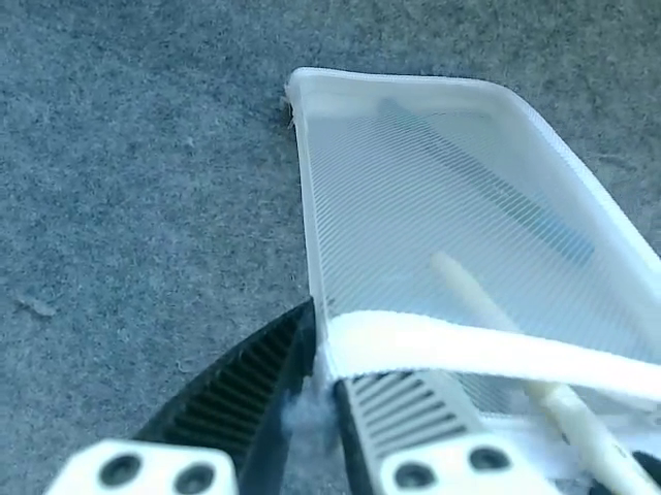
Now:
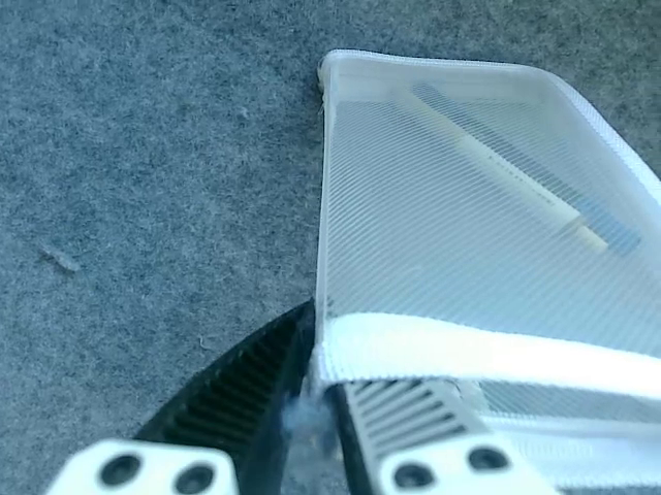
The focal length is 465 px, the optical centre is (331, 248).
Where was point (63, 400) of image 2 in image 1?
[56, 441]
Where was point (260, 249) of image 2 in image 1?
[223, 269]
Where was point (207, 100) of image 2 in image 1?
[153, 135]
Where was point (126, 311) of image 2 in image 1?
[104, 347]
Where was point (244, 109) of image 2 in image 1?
[189, 139]
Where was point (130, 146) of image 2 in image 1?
[88, 190]
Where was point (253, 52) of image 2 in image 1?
[190, 83]
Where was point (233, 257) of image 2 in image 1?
[199, 280]
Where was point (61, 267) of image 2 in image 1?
[37, 314]
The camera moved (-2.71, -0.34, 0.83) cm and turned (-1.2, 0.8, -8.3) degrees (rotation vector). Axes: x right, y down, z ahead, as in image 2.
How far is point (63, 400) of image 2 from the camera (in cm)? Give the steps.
Match in image 1: (56, 441)
Lens distortion: small
Corrected for the turn = (56, 441) rotated by (1.2, -0.8, 8.3) degrees = (25, 389)
Disparity in x = 25 - 63 = -38 px
Pixels from centre = 25 - 331 = -306 px
Depth = (focal length * move right - pixels from centre * move ahead) / disparity = (465 * (-2.71) - (-306) * 0.83) / (-38) = (-1260.15 - (-253.98)) / (-38) = -1006.17 / (-38) = 26.5 cm
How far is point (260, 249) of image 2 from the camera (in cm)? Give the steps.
Match in image 1: (223, 269)
Lens distortion: small
Corrected for the turn = (223, 269) rotated by (1.2, -0.8, 8.3) degrees = (215, 243)
Disparity in x = 215 - 260 = -45 px
Pixels from centre = 215 - 331 = -116 px
Depth = (focal length * move right - pixels from centre * move ahead) / disparity = (465 * (-2.71) - (-116) * 0.83) / (-45) = (-1260.15 - (-96.28)) / (-45) = -1163.87 / (-45) = 25.9 cm
